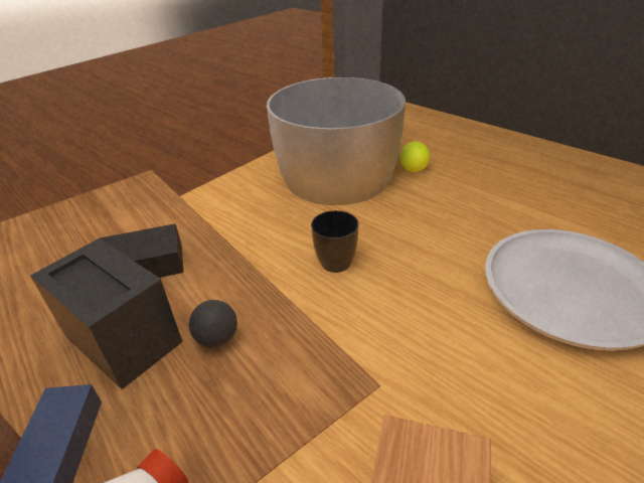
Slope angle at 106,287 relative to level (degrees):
0
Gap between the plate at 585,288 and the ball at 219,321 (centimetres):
22.8
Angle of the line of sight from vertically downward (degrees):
52
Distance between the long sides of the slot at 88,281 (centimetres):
3.0
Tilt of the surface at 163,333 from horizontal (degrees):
90
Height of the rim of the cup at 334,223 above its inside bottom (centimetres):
4.2
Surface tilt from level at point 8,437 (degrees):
90
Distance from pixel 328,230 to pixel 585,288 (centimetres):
24.9
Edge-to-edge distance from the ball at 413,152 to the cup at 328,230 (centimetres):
17.5
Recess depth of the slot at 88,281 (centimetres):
0.4
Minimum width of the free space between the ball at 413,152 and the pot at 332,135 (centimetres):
0.9
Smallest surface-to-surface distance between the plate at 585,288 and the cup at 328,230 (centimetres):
12.4
